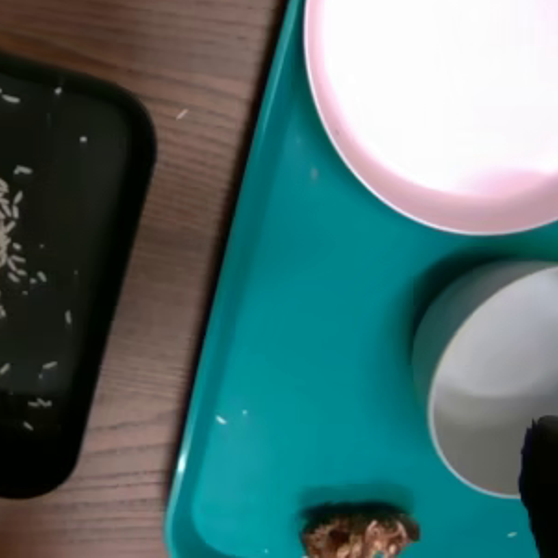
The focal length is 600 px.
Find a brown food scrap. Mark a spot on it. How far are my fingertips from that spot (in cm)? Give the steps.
Where the fingertips would meet: at (231, 439), depth ≈ 9.5 cm
Brown food scrap: at (353, 531), depth ≈ 32.2 cm
Ahead = object depth − fingertip depth = 32.2 − 9.5 = 22.7 cm
Right of the fingertips ≈ 6.3 cm
Down from the fingertips ≈ 13.1 cm
Distance = √(ahead² + right² + down²) = √(22.7² + 6.3² + 13.1²) = 27.0 cm
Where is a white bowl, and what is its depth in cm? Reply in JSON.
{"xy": [538, 345], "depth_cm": 32.6}
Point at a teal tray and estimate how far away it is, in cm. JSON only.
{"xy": [303, 436], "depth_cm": 32.2}
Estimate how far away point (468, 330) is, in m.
0.315
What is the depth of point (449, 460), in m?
0.301
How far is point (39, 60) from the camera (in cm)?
26.2
